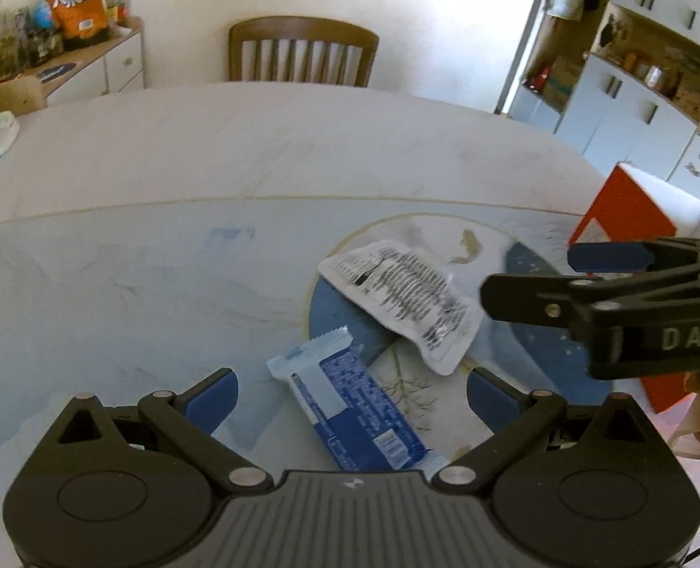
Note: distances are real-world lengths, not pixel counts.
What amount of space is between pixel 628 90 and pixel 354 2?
6.108 feet

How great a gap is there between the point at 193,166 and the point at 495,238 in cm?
29.5

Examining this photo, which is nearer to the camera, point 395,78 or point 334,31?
point 334,31

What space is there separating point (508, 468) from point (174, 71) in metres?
1.264

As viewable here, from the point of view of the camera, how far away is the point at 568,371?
22.6cm

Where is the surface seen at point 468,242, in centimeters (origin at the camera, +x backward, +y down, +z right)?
(-30.1, -3.6, 10.3)

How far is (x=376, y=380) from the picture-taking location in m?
0.202

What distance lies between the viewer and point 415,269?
240 millimetres

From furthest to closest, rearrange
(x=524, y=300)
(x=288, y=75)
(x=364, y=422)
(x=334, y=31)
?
1. (x=288, y=75)
2. (x=334, y=31)
3. (x=364, y=422)
4. (x=524, y=300)

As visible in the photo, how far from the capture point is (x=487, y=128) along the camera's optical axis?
506 millimetres

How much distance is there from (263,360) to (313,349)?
0.031 m

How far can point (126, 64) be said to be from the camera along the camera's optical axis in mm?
709

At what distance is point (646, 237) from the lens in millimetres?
229

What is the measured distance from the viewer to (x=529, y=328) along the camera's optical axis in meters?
0.247

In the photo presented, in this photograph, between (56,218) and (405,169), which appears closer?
(56,218)

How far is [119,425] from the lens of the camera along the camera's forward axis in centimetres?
7.7

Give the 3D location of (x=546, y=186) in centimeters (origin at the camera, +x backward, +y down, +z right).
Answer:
(-41.5, -13.1, 26.3)

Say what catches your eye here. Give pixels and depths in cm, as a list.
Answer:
- wooden chair (304, 49): 95.3 cm
